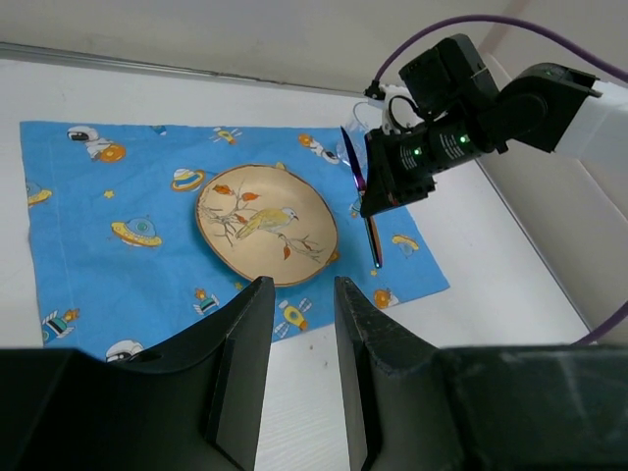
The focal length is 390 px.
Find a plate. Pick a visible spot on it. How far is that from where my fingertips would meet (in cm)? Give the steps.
Where the fingertips would meet: at (301, 283), depth ≈ 14.9 cm
Plate: at (265, 221), depth ≈ 54.1 cm
Ahead = object depth − fingertip depth = 54.1 − 14.9 = 39.2 cm
Right of the fingertips ≈ -6.6 cm
Down from the fingertips ≈ -4.4 cm
Straight-line distance = √(ahead² + right² + down²) = √(39.2² + (-6.6)² + (-4.4)²) = 40.0 cm
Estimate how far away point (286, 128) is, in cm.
68.0
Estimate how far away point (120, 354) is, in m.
0.386
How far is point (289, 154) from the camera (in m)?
0.640
